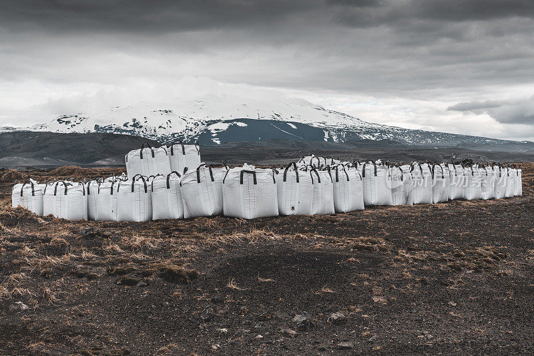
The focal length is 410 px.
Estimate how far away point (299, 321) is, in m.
4.10
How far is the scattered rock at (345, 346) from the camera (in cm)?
367.4
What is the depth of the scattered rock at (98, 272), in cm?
534.0
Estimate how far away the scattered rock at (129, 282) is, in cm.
492.2
